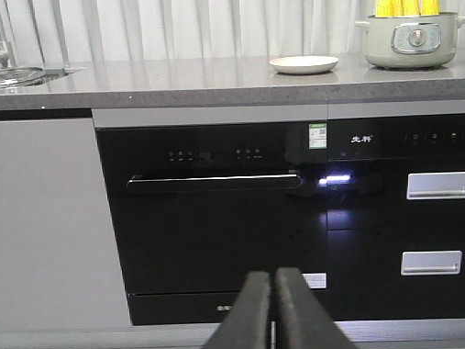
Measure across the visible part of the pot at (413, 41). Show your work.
Real size ≈ 12.2 cm
Endpoints: (412, 16), (415, 67)
Apparent size = √((415 − 412)² + (67 − 16)²) = 51 px
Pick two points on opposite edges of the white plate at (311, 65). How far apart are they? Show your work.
Real size ≈ 17.5 cm
Endpoints: (271, 65), (336, 65)
Apparent size = 336 − 271 = 65 px
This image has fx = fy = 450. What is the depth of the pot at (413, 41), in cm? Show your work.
Depth = focal length × real size / apparent size = 450 × 12.2 / 51 = 107.6 cm
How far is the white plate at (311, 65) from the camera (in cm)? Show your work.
Depth = focal length × real size / apparent size = 450 × 17.5 / 65 = 121.2 cm
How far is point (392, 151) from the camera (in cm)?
115.6
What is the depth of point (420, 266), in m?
1.291
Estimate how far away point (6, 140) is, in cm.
114.0
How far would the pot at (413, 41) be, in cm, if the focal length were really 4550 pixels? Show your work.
Depth = focal length × real size / apparent size = 4550 × 12.2 / 51 = 1088.4 cm
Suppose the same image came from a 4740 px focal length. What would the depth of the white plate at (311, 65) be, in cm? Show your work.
Depth = focal length × real size / apparent size = 4740 × 17.5 / 65 = 1276.2 cm
